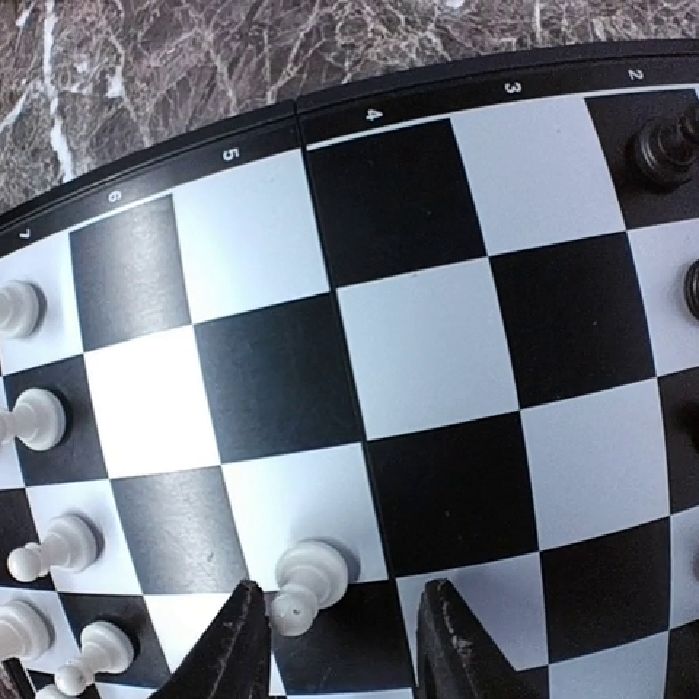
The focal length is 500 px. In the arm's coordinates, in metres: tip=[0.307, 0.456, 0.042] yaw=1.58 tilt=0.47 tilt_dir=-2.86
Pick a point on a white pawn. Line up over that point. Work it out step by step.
White pawn: at (312, 571)
Spot straight below the gripper: (347, 592)
Gap right in the image ≈ -0.007 m
Gap up in the image ≈ 0.006 m
Image right, in the arm's axes = (cos(yaw), sin(yaw)) = (cos(1.58), sin(1.58)) = (-0.009, 1.000)
Image up, in the arm's axes = (-sin(yaw), cos(yaw)) = (-1.000, -0.009)
Move = gap right × image right + gap up × image up = -0.007 × (-0.009, 1.000) + 0.006 × (-1.000, -0.009) = (-0.006, -0.007) m
Target = tip + move = (0.307, 0.456) + (-0.006, -0.007) = (0.301, 0.449) m
Length of the move = √((-0.006)² + (-0.007)²) = 0.009 m
Lined up before moving (within 0.02 m)? 0.009 < 0.02, so yes
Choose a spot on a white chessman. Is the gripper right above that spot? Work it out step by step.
White chessman: at (13, 309)
Spot straight below the gripper: (347, 592)
Gap right in the image ≈ -0.083 m
Gap up in the image ≈ 0.063 m
Image right, in the arm's axes = (cos(yaw), sin(yaw)) = (cos(1.58), sin(1.58)) = (-0.009, 1.000)
Image up, in the arm's axes = (-sin(yaw), cos(yaw)) = (-1.000, -0.009)
Move = gap right × image right + gap up × image up = -0.083 × (-0.009, 1.000) + 0.063 × (-1.000, -0.009) = (-0.062, -0.084) m
Target = tip + move = (0.307, 0.456) + (-0.062, -0.084) = (0.245, 0.372) m
Length of the move = √((-0.062)² + (-0.084)²) = 0.104 m
Lined up (within 0.02 m)? 0.104 ≥ 0.02, so no
